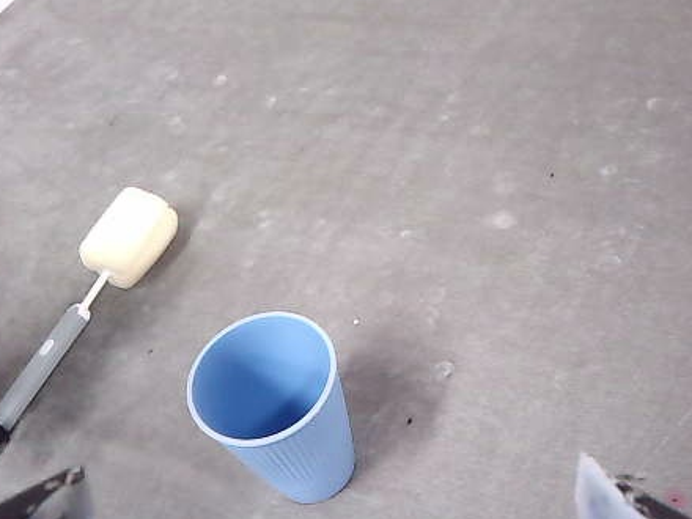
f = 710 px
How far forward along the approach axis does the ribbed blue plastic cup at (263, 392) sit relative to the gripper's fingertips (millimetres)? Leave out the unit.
276
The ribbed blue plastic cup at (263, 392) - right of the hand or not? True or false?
false
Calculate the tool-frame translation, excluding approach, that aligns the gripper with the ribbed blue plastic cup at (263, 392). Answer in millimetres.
left by 47; down by 107
